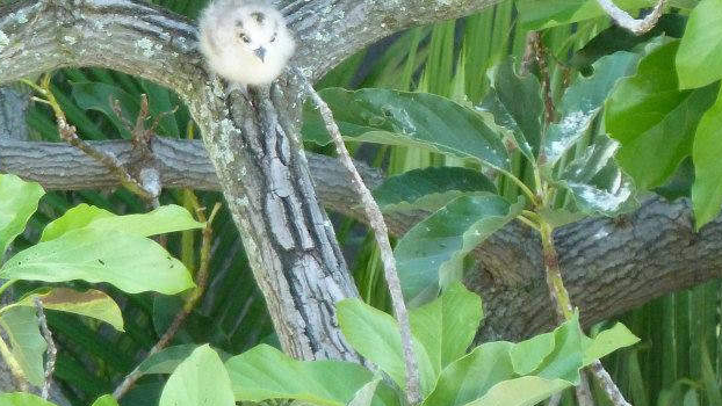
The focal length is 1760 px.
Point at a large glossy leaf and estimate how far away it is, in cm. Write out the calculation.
Position in the image: (410, 123)
Edges: (310, 116), (503, 142)
Apparent size = √((503 − 310)² + (142 − 116)²) = 195 px
Real size ≈ 18.1 cm
Distance = focal length × real size ÷ apparent size = 1760 × 18.1 ÷ 195 = 163.4 cm
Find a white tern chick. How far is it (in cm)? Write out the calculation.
Position in the image: (245, 40)
Edges: (207, 5), (281, 73)
Apparent size = √((281 − 207)² + (73 − 5)²) = 100 px
Real size ≈ 8.7 cm
Distance = focal length × real size ÷ apparent size = 1760 × 8.7 ÷ 100 = 153.1 cm
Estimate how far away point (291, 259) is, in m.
1.439
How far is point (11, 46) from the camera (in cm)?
146.9
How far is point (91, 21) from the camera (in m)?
1.481
